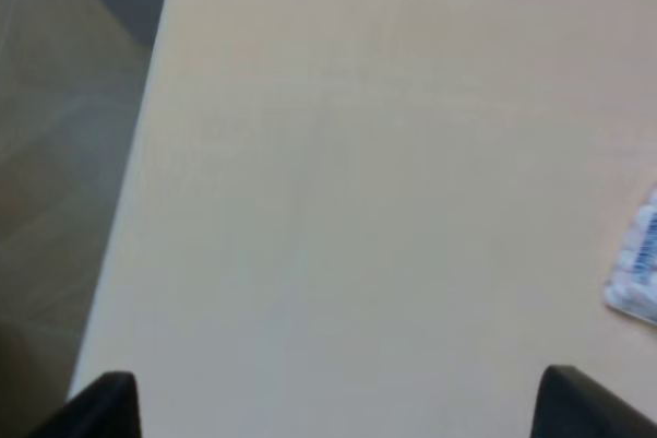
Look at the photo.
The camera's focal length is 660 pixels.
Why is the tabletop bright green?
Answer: The tabletop isn't green; it's a pale cream or off-white colour.
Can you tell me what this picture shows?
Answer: A blurry view of a mostly bare, pale tabletop with a whitish item with blue markings cut off at the right edge, dark gripper tips at the bottom corners, and a greyish-brown floor to the left.
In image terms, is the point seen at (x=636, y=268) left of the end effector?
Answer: no
